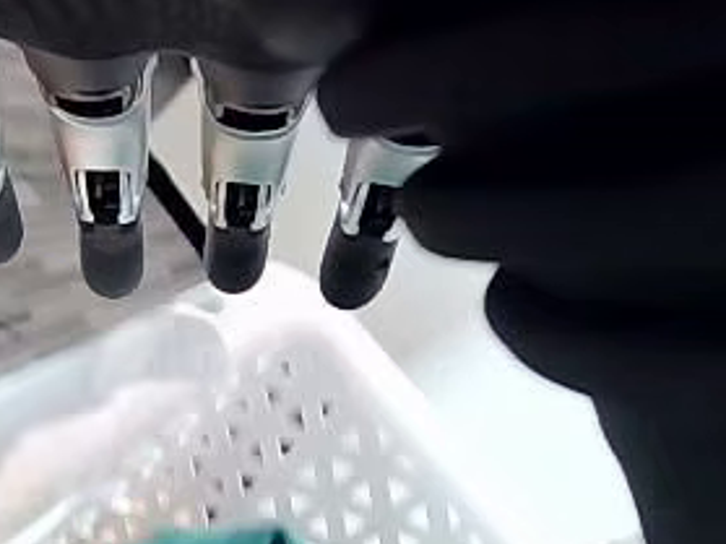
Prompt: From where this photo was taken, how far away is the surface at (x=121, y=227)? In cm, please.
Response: 16.3

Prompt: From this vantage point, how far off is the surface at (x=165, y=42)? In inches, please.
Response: 3.2

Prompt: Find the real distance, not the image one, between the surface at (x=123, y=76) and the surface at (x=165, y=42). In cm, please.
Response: 4.7

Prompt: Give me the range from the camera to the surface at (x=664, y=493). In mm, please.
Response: 59

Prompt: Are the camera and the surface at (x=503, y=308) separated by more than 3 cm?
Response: yes

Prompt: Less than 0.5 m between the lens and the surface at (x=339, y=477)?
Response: yes

